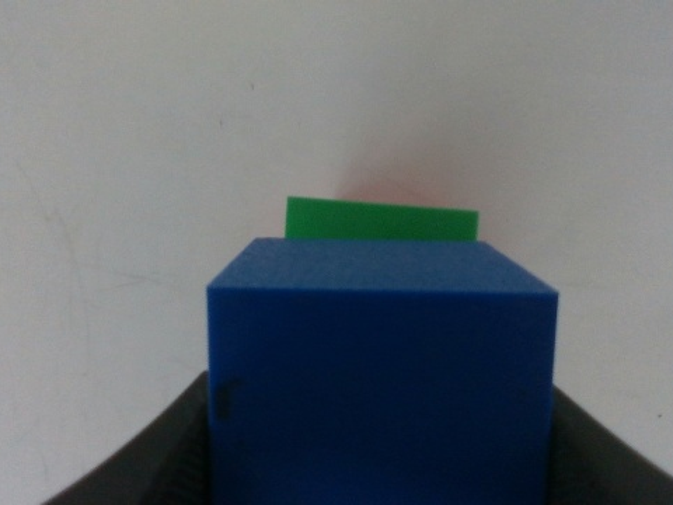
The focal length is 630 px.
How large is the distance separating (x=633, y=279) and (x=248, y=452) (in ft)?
0.68

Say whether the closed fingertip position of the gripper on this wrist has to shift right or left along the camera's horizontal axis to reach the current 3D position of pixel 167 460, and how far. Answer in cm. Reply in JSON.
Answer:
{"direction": "left", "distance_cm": 2.9}

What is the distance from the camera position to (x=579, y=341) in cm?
26.0

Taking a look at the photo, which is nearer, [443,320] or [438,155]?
[443,320]

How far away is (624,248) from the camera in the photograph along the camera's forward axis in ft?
0.84

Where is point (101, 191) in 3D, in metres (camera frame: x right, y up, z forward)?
(-0.097, 0.025, 0.264)

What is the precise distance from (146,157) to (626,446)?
0.22 m

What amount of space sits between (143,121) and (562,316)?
18.7cm

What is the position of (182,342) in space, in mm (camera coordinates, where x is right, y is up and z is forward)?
(-64, -38, 265)

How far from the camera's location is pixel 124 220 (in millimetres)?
264

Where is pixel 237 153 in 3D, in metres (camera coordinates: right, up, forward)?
(-0.040, 0.040, 0.260)

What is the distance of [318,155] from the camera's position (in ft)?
0.85

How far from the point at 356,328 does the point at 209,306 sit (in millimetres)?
23

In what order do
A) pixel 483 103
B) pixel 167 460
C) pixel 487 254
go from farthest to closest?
pixel 483 103, pixel 487 254, pixel 167 460

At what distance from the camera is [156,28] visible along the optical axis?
0.26 m

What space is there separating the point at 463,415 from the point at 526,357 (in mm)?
14

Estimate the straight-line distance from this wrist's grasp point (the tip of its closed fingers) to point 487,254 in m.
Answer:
0.05

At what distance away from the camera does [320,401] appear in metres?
0.10

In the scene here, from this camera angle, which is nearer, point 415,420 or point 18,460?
point 415,420

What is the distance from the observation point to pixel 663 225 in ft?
0.83

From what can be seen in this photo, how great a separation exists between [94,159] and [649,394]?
0.25 meters

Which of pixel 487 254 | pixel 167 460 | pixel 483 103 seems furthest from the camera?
pixel 483 103

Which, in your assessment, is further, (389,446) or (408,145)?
(408,145)

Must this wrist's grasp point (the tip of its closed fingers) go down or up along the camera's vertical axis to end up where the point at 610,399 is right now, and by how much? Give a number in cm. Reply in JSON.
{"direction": "down", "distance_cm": 2.9}

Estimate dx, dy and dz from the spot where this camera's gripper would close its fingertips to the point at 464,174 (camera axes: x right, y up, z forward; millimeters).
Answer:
(45, 63, 137)

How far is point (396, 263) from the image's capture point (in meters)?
0.13

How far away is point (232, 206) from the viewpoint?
261 mm
